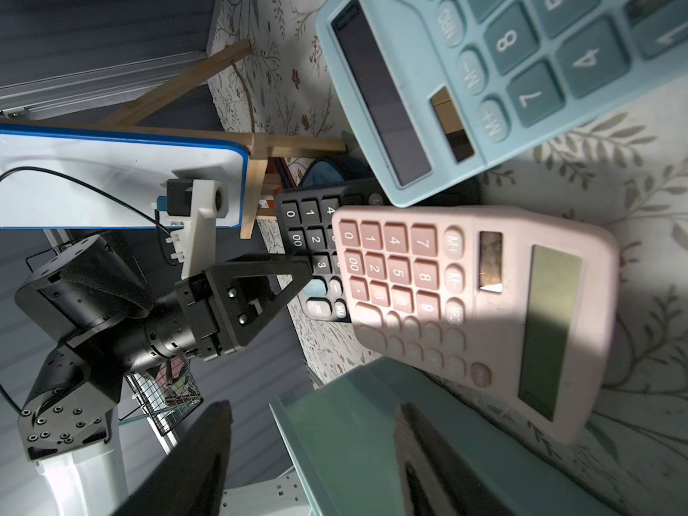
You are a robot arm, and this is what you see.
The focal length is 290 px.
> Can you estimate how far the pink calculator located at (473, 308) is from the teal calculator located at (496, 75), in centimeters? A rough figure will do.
Around 11 centimeters, point to point.
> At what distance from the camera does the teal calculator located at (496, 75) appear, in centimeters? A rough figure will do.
12 centimeters or so.
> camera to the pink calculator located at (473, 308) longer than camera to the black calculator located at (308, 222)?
no
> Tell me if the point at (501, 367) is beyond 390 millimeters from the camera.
no
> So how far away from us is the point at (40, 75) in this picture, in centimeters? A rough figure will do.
The depth is 42 centimeters.
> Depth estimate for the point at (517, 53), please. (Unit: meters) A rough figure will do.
Somewhere near 0.11 meters.
